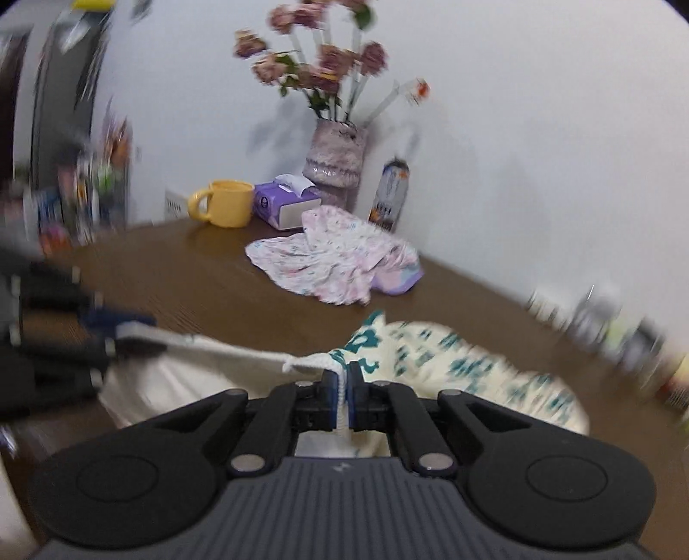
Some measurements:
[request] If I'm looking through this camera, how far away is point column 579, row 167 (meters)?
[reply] 0.502 meters
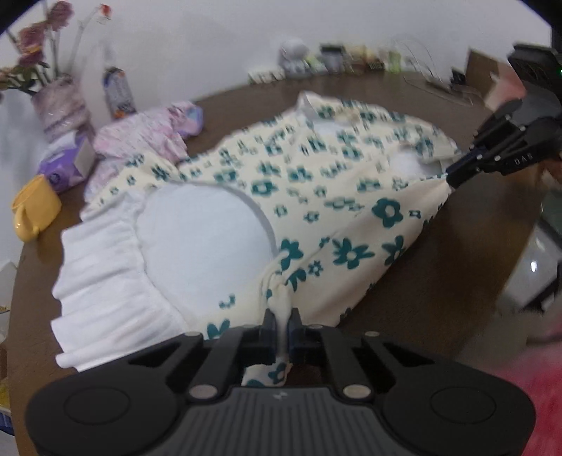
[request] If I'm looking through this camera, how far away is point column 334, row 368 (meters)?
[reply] 0.072 meters
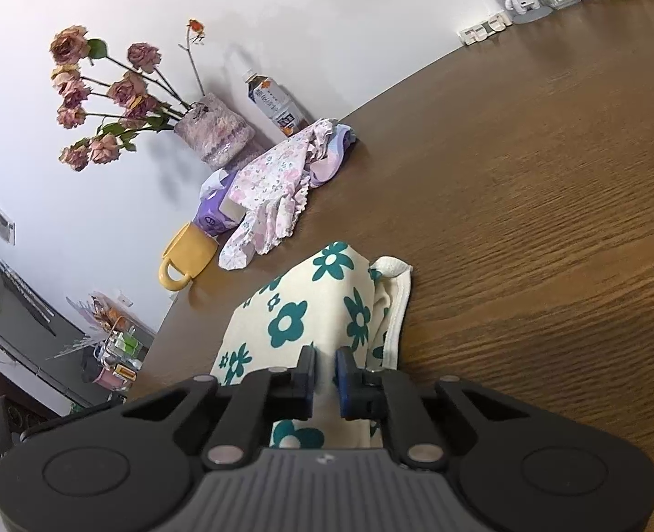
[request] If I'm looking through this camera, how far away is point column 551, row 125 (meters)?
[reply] 0.223 meters
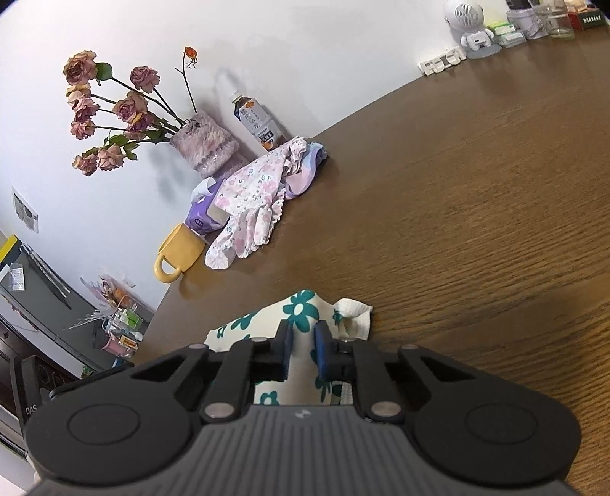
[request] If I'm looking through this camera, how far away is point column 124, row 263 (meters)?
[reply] 1.415 meters
